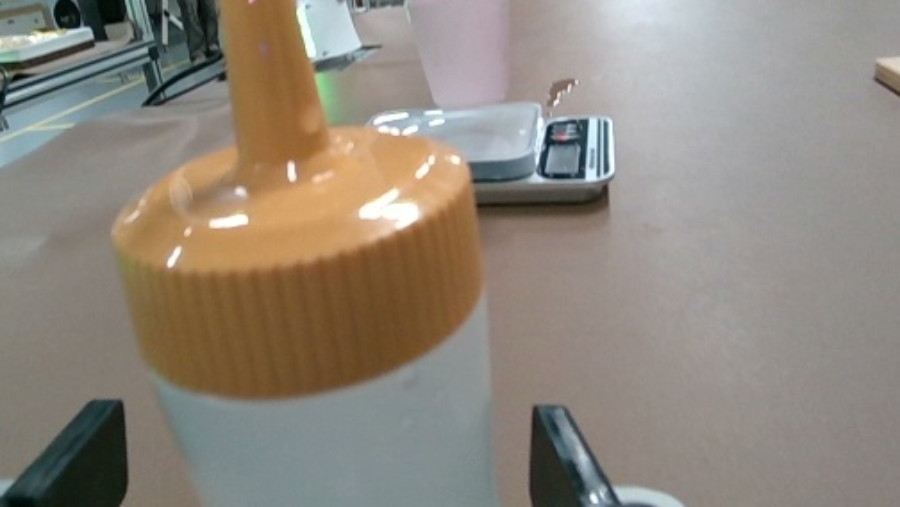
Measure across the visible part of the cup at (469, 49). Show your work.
Real size ~ 7.3 cm
Edges: (422, 62), (510, 39)
Size in pixels = sqrt((510 - 422)**2 + (62 - 39)**2) = 91 px
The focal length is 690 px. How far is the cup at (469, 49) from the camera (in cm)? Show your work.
Distance = focal length * real size / size in pixels = 690 * 7.3 / 91 = 55.4 cm
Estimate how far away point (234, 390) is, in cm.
10.8
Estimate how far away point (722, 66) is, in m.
0.748
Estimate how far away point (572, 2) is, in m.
1.393
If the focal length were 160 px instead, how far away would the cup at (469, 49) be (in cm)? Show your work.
Distance = focal length * real size / size in pixels = 160 * 7.3 / 91 = 12.8 cm
